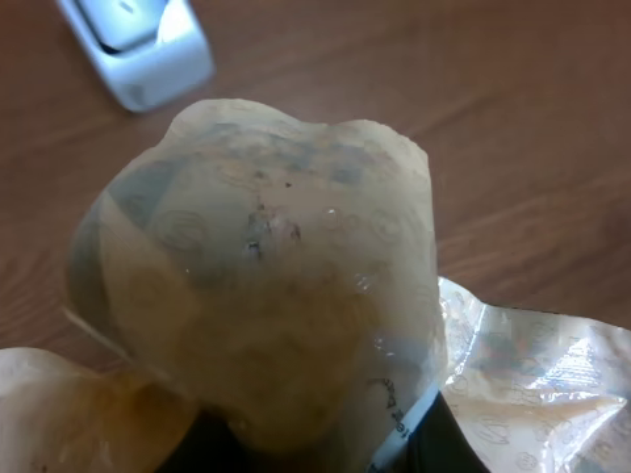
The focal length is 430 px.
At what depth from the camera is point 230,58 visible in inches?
16.20

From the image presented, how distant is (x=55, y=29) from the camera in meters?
0.39

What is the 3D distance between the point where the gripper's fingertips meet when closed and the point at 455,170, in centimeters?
38.5

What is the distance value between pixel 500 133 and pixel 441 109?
0.222 feet

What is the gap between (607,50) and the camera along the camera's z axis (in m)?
0.47

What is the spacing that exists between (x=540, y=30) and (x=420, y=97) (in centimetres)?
15.9

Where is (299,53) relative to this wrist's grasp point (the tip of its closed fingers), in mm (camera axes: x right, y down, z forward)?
(-13, -215, 326)

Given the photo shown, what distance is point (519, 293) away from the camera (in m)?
0.44

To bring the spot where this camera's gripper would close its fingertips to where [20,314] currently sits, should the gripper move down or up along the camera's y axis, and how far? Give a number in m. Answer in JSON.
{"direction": "down", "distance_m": 0.036}

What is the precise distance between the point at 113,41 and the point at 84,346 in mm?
262

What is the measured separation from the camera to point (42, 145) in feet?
1.25

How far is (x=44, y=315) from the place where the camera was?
0.37 m

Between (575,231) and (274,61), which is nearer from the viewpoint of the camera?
(274,61)

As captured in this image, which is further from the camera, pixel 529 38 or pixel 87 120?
pixel 529 38

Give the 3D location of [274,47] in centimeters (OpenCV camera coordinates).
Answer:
(-4.1, -18.6, 41.8)

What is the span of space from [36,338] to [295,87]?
1.095ft

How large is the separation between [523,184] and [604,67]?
164mm

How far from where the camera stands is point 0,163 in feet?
1.23

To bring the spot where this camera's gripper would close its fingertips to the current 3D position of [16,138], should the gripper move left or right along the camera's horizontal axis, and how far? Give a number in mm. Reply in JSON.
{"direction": "left", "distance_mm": 270}

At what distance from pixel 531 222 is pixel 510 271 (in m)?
0.06

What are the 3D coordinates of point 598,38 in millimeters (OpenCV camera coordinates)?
(308, -215, 470)

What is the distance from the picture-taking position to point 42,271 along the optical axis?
37.5 cm

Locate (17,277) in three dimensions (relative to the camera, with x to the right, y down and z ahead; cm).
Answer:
(-26.7, 3.7, 37.2)

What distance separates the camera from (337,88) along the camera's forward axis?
425 millimetres
